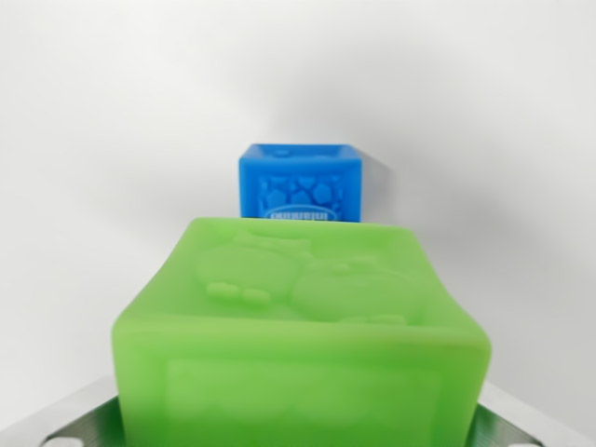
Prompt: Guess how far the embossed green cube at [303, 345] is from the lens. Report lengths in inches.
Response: The depth is 2.8 in.

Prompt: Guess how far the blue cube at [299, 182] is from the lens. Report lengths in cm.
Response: 20.7 cm or so.

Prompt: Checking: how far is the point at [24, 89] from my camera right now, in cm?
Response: The depth is 24.5 cm.

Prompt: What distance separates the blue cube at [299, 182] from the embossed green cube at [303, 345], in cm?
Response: ~14.1 cm

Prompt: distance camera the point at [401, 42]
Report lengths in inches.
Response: Looks like 9.3 in.

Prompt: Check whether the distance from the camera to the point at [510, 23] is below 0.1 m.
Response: no

